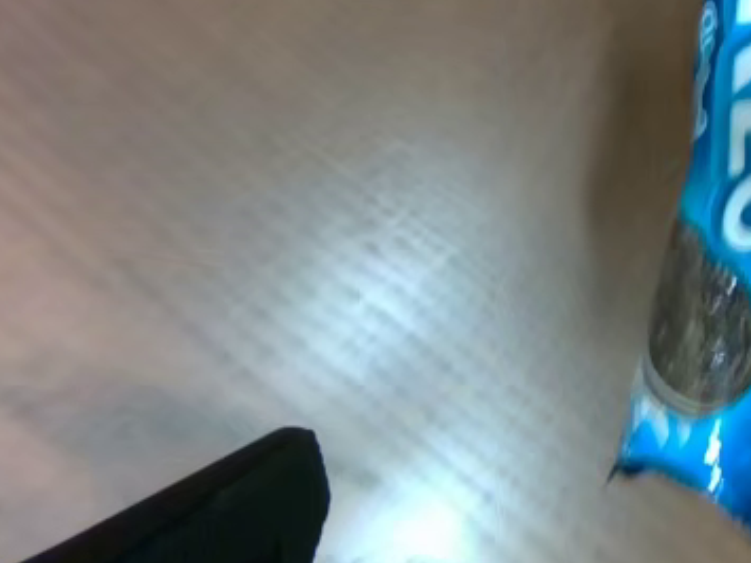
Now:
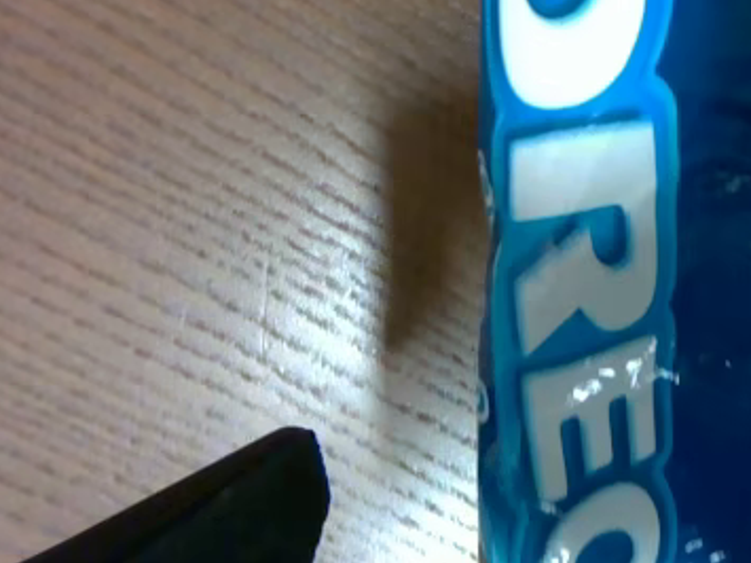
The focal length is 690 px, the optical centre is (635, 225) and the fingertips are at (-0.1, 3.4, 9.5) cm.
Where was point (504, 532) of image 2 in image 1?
[705, 189]
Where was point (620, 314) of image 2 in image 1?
out of view
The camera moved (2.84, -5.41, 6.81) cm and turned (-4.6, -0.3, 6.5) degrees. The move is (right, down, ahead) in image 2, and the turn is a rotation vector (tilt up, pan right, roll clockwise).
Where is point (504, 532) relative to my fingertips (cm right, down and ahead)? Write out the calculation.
In image 1: (705, 189)
Lens distortion: small
Without the rotation = (705, 189) rotated by (4.6, 0.3, -6.5) degrees = (701, 125)
Shift in y = 125 - 532 = -407 px
Pixels from centre = 125 - 225 = -100 px
Depth = (focal length * move down - pixels from centre * move ahead) / shift = (690 * (-5.41) - (-100) * 6.81) / (-407) = (-3732.9 - (-681)) / (-407) = -3051.9 / (-407) = 7.5 cm
Right of the camera = (x - centre x) * depth / focal length = (504 - 635) * 7.5 / 690 = -1.4 cm
Down from the camera = (y - centre y) * depth / focal length = (532 - 225) * 7.5 / 690 = 3.3 cm
From the fingertips = (right, down, depth) - fingertips = (-1.4, 3.3, 7.5) - (-0.1, 3.4, 9.5) = (-1.3, -0.1, -2.0) cm
Would the fingertips close on that exact spot? yes
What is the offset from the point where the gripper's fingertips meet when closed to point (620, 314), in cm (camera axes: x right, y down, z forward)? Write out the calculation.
In image 1: out of view, so can't triangulate
Depth ~ 7.0 cm
Right of the camera = (x - centre x) * depth / focal length = (620 - 635) * 7.0 / 690 = -0.2 cm
Down from the camera = (y - centre y) * depth / focal length = (314 - 225) * 7.0 / 690 = 0.9 cm
From the fingertips = (right, down, depth) - fingertips = (-0.2, 0.9, 7.0) - (-0.1, 3.4, 9.5) = (-0.1, -2.5, -2.5) cm
Would the fingertips close on that exact spot? no
